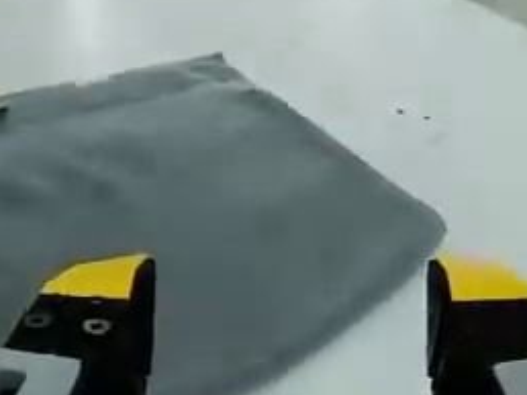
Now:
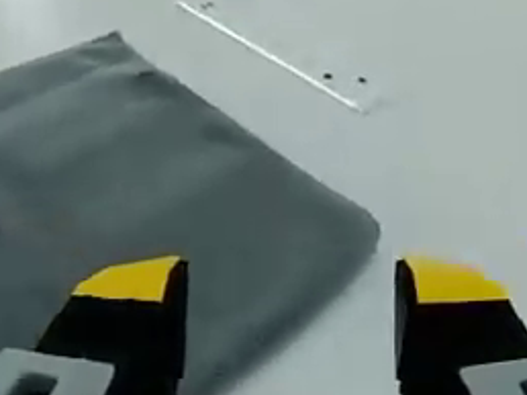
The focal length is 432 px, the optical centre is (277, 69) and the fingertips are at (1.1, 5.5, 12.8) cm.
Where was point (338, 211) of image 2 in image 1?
[416, 214]
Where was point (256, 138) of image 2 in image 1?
[350, 152]
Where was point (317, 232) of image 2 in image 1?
[397, 230]
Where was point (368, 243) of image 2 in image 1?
[436, 239]
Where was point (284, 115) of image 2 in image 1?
[368, 138]
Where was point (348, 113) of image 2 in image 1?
[418, 142]
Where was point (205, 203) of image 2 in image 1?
[308, 200]
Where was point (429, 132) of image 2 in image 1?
[481, 163]
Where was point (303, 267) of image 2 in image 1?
[386, 254]
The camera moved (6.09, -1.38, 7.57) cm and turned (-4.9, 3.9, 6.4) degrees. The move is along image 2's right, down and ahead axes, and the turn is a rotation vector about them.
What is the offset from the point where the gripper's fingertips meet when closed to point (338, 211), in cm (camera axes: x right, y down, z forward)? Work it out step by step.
Same point in image 1: (416, 214)
Lens distortion: too large to triangulate
Estimated depth ≈ 27.7 cm
Right of the camera ≈ 4.0 cm
Down from the camera ≈ 9.6 cm
From the fingertips = (right, down, depth) − fingertips = (4.0, 9.6, 27.7) − (1.1, 5.5, 12.8) = (2.9, 4.1, 14.9) cm
If I closed now, would that point be between the fingertips? no
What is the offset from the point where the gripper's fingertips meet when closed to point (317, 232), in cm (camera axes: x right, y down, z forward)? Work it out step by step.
Same point in image 1: (397, 230)
Lens distortion: too large to triangulate
Estimated depth ≈ 26.2 cm
Right of the camera ≈ 2.6 cm
Down from the camera ≈ 10.5 cm
From the fingertips = (right, down, depth) − fingertips = (2.6, 10.5, 26.2) − (1.1, 5.5, 12.8) = (1.5, 5.0, 13.4) cm
If I closed now, would that point be between the fingertips? no
